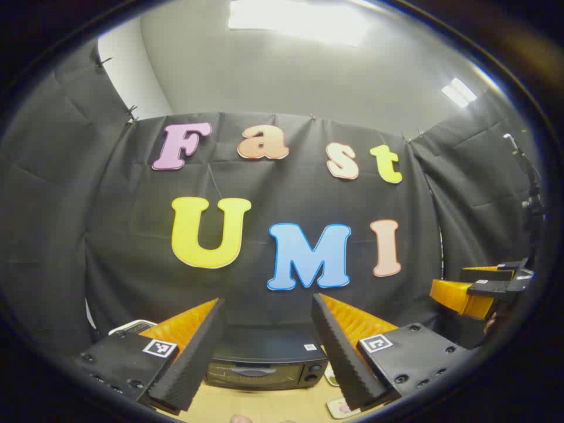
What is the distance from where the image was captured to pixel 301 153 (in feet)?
3.200

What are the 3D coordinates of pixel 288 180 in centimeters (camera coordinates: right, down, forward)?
(3.1, -17.0, 90.1)

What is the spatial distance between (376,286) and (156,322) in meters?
1.059

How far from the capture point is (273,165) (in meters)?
0.923

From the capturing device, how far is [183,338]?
7.2cm

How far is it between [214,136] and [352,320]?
1114 mm

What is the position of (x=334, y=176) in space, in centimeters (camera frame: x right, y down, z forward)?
(27.8, -20.7, 94.5)

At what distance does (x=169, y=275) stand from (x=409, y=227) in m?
1.234

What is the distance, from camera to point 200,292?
2.141ft

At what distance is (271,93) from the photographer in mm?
1989

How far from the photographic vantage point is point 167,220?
735 millimetres

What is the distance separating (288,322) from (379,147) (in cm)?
124.2

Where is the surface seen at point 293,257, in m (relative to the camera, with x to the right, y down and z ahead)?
(0.050, 0.214, 0.760)

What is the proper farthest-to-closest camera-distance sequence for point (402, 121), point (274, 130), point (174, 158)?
1. point (402, 121)
2. point (274, 130)
3. point (174, 158)

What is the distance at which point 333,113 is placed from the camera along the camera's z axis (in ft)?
7.194

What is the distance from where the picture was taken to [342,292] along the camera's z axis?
72.6cm

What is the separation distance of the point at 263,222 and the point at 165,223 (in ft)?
1.474

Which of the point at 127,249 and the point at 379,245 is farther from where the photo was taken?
the point at 379,245

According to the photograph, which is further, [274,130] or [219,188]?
[274,130]

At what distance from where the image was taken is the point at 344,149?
1.023 metres

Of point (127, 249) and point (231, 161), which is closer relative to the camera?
point (127, 249)

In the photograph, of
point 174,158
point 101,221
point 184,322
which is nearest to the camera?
point 184,322

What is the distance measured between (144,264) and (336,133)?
4.355ft
